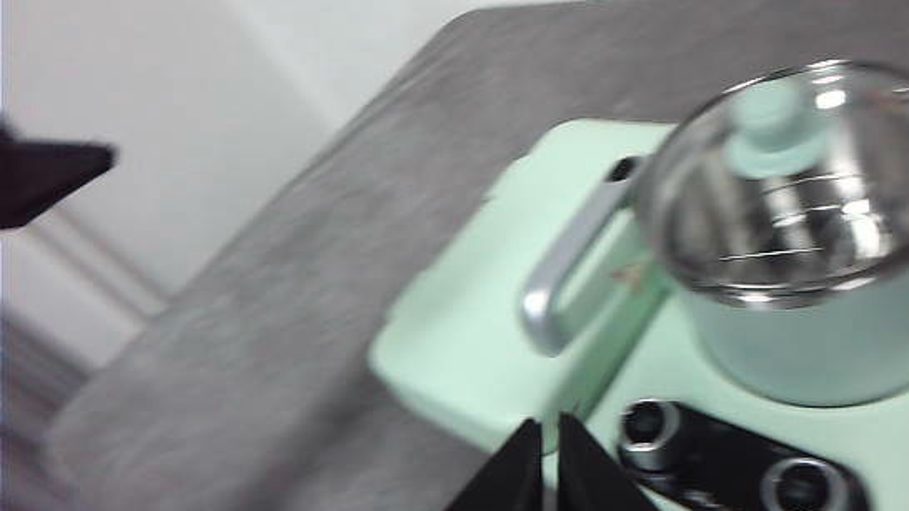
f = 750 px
Could the gripper sweep through the whole right half of the photo and hit the lid?
yes
To extend this photo's scene beyond the gripper, continuing away from the knob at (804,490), should I add canvas on the left or right edge?
left
